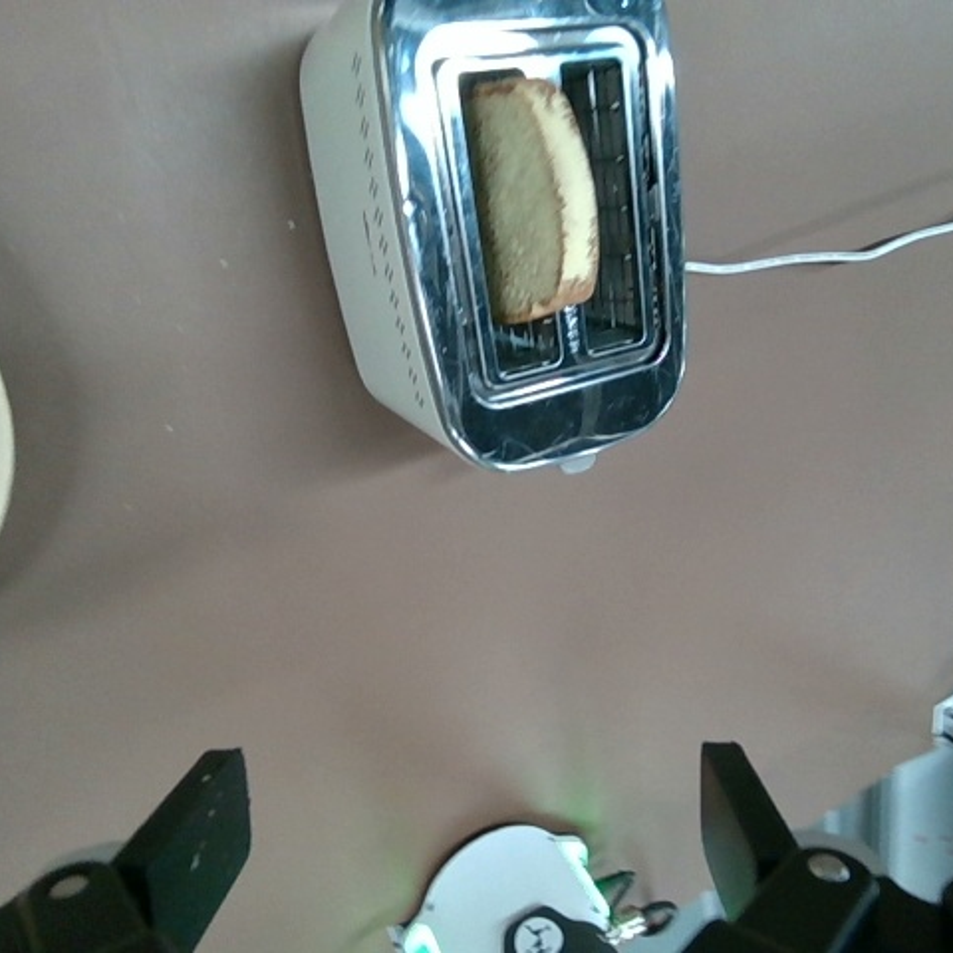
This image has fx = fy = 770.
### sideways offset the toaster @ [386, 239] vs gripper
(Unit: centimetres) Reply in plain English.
The sideways correction needed to align the end effector with the toaster @ [386, 239] is 5.5 cm to the left.

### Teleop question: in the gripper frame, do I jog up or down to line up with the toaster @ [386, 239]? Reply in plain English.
In the gripper's own frame, the vertical direction toward the toaster @ [386, 239] is up.

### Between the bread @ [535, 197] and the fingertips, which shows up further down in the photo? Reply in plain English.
In the photo, the fingertips appear further down.

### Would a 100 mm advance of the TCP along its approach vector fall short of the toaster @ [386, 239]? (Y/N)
Y

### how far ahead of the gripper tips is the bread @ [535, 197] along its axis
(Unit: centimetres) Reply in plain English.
For the fingertips to be even with the bread @ [535, 197], the arm must advance 19.3 cm.

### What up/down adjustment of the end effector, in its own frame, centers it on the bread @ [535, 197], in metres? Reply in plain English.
For the arm to point straight at the bread @ [535, 197], its up/down shift in the end effector's frame is 0.163 m up.

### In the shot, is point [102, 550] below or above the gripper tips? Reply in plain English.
Point [102, 550] appears above the gripper tips in the shot.

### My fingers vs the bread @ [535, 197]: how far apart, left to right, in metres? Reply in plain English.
The arm's lateral step to align the jaws with the bread @ [535, 197] is 0.016 m to the right.

